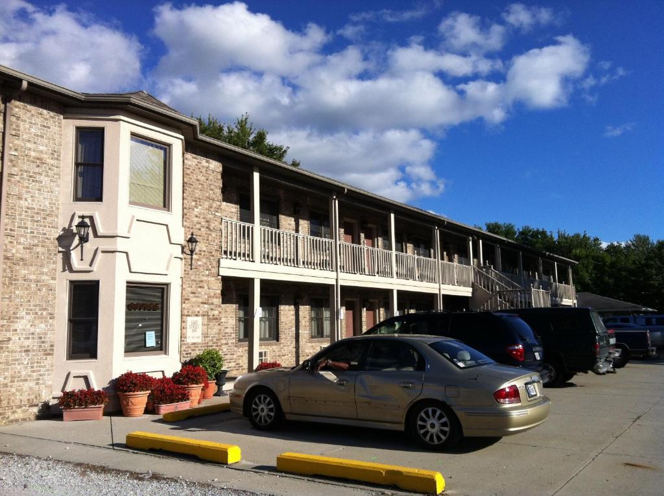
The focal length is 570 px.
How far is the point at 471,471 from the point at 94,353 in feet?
24.0

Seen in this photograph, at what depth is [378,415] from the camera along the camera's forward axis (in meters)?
7.55

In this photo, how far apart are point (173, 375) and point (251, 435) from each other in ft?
11.9

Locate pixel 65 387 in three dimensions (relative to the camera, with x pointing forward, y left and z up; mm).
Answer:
(10250, 4776, -2502)

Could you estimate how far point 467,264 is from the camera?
1119 inches

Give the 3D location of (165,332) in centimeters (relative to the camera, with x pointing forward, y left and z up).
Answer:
(1173, 342, -173)

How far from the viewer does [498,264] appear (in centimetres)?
2748

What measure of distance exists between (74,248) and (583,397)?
10.6 meters

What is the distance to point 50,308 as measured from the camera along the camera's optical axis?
10.3 metres

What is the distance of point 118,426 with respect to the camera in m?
9.43

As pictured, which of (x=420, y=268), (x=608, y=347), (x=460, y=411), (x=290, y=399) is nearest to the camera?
(x=460, y=411)

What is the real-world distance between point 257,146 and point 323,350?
27424 mm

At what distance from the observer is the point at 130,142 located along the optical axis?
37.5ft

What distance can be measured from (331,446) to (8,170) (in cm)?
725

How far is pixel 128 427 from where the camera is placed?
931 centimetres

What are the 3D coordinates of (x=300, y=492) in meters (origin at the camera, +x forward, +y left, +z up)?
(5.75, 0.32, -2.46)

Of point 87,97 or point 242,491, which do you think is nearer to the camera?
point 242,491

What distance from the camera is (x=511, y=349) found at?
10.9 meters

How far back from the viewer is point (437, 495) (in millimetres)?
5523

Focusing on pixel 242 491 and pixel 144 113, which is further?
pixel 144 113

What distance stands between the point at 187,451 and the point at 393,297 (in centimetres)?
1316

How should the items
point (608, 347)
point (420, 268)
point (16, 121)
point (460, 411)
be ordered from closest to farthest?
point (460, 411), point (16, 121), point (608, 347), point (420, 268)

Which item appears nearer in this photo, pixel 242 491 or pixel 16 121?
pixel 242 491
